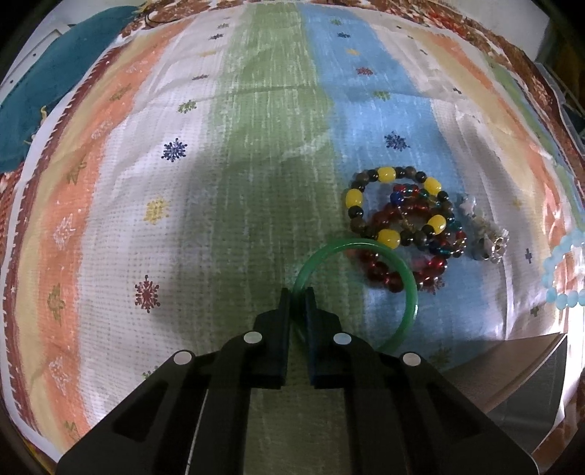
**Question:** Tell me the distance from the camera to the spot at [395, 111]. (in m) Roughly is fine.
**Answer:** 0.17 m

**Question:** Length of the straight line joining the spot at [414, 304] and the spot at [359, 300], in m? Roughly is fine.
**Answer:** 0.03 m

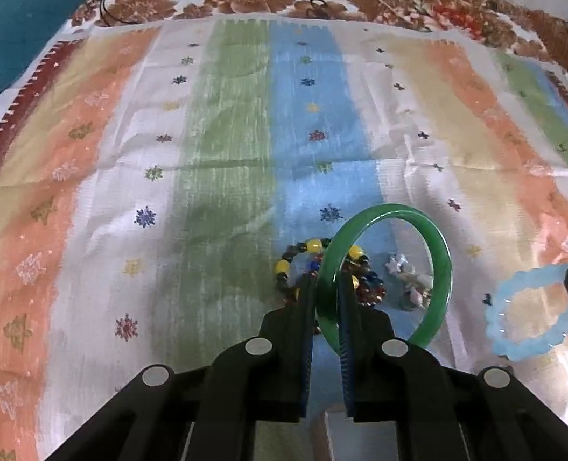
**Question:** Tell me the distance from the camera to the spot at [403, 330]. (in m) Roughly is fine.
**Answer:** 0.27 m

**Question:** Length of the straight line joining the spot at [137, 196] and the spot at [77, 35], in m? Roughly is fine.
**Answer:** 0.54 m

